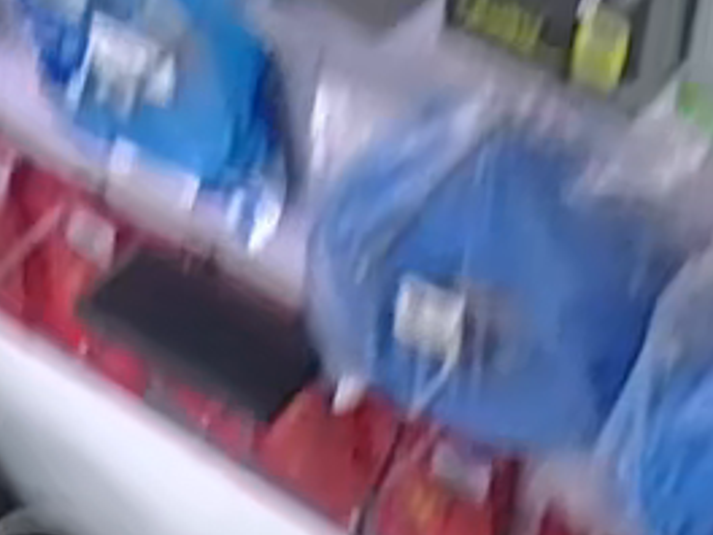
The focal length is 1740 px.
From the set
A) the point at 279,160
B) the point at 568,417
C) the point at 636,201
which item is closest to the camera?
the point at 636,201

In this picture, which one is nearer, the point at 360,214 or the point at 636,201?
the point at 636,201

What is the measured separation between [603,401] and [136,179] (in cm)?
32.4

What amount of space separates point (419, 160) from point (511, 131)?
0.06 metres

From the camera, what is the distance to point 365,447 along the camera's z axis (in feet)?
3.22

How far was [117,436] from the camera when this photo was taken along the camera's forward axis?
1.50 metres

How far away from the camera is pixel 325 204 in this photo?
2.669 feet

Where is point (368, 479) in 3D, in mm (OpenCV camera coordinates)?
(7, 120, 980)

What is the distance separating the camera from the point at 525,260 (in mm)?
723

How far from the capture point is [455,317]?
30.41 inches

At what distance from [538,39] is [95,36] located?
0.33m

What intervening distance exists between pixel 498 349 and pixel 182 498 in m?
0.75

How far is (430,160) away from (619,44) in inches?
6.44

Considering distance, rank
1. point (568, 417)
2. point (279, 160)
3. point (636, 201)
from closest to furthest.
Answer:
1. point (636, 201)
2. point (568, 417)
3. point (279, 160)

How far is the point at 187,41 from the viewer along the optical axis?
833 millimetres

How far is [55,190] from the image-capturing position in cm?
107.1

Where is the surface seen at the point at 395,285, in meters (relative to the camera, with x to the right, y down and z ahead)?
(0.018, 0.008, 0.789)

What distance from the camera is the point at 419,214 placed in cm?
75.1

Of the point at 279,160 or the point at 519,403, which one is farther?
the point at 279,160

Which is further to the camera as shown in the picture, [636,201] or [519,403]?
[519,403]

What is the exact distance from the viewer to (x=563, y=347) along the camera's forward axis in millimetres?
743

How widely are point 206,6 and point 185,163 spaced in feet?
0.41

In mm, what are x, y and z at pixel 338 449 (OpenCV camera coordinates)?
(-10, 103, 984)
